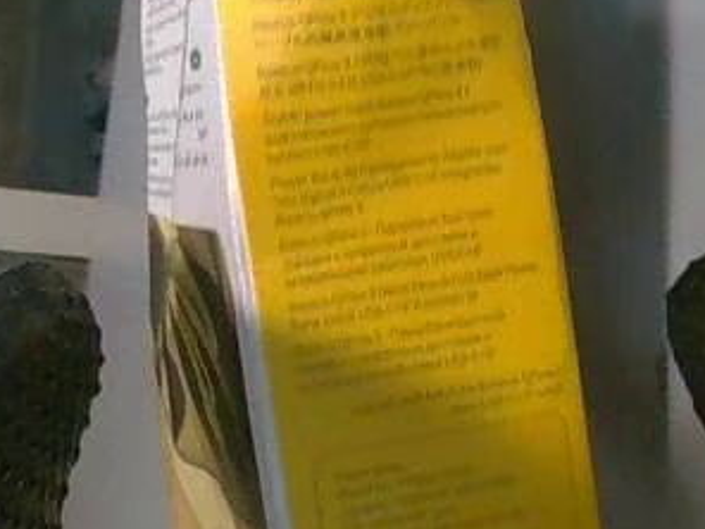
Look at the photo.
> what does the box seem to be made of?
thin cardboard
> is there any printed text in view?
yes, there is
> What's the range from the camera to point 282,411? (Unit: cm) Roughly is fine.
The camera is 10 cm from point 282,411.
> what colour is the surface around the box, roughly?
greyish
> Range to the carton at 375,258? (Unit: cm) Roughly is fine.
The depth is 10 cm.
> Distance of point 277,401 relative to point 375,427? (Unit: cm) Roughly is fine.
Somewhere around 1 cm.
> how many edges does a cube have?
twelve
